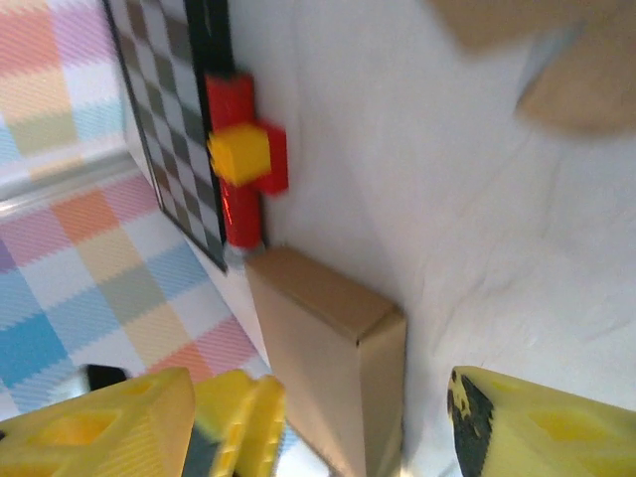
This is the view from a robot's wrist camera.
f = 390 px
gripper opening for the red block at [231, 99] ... 3.9 cm
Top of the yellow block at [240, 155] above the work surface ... 5.9 cm
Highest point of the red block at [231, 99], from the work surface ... 3.9 cm
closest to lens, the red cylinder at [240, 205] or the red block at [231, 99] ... the red block
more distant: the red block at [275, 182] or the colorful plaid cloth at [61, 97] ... the colorful plaid cloth
